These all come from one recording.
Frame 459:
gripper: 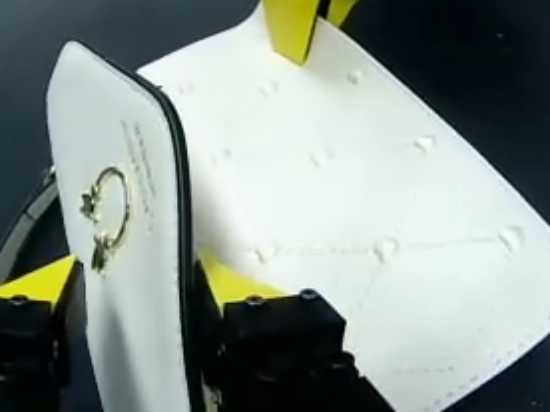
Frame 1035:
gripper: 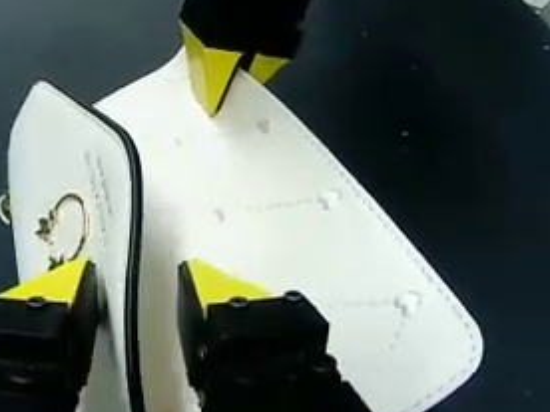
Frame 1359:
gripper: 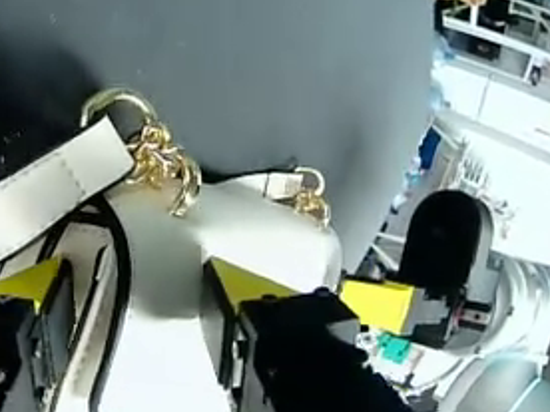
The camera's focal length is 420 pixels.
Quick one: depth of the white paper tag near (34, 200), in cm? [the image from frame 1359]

roughly 9 cm

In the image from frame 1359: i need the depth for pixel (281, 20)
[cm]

roughly 19 cm

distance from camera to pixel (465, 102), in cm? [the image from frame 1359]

roughly 412 cm

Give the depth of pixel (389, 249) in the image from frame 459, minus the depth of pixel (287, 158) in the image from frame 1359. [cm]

-9 cm

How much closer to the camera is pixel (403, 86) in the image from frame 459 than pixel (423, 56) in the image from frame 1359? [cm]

32 cm

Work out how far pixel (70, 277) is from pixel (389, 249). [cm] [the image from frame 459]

roughly 12 cm

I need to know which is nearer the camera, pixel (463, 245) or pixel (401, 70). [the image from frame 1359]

pixel (463, 245)

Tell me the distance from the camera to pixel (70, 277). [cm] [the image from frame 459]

roughly 10 cm

